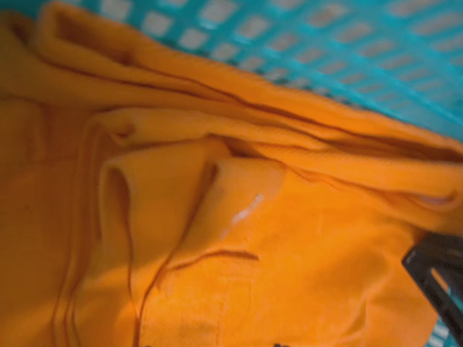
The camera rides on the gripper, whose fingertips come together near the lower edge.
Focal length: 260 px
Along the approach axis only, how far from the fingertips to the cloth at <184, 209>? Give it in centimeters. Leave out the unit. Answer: 3.6
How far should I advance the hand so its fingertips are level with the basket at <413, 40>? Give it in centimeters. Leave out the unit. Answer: 2.1
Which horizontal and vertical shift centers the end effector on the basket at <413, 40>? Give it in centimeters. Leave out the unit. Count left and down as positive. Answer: -5.4, -9.2
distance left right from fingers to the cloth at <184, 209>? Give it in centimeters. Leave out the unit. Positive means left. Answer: 1.5
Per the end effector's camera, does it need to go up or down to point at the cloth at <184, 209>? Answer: up
